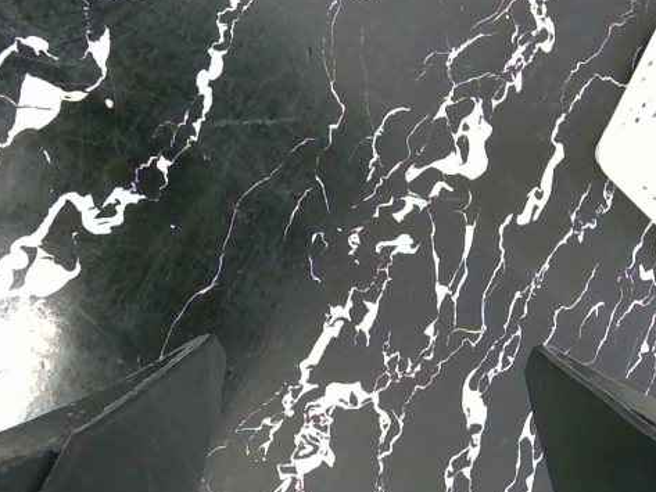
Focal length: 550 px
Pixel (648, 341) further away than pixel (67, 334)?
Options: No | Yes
Yes
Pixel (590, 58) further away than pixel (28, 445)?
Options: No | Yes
Yes
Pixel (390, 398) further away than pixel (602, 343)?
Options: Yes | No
No
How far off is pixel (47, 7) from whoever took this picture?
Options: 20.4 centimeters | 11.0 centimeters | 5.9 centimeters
20.4 centimeters
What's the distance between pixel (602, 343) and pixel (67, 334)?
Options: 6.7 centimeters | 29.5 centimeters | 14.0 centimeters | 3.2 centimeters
29.5 centimeters
